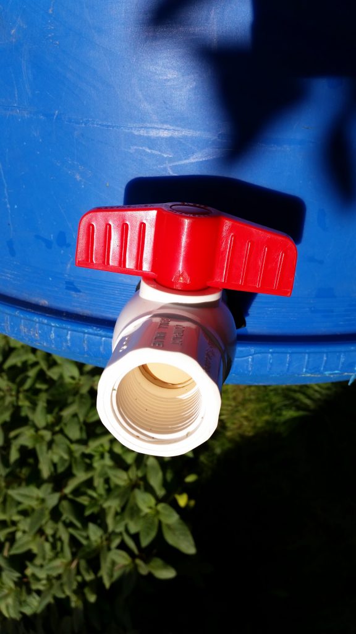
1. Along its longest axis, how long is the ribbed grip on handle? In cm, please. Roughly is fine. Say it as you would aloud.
eight centimetres
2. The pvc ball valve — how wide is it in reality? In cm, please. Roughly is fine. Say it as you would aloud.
eight centimetres
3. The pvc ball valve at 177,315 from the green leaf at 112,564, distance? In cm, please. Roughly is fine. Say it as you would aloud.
twenty-three centimetres
